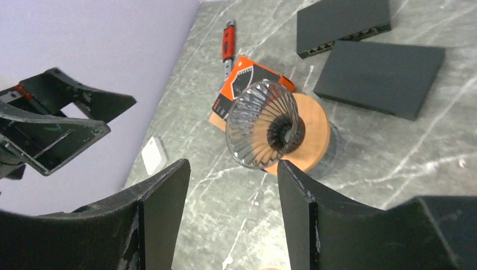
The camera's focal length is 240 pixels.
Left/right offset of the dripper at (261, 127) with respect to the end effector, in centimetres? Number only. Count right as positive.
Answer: 3.1
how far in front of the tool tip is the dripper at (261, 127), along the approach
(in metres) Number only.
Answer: 0.150
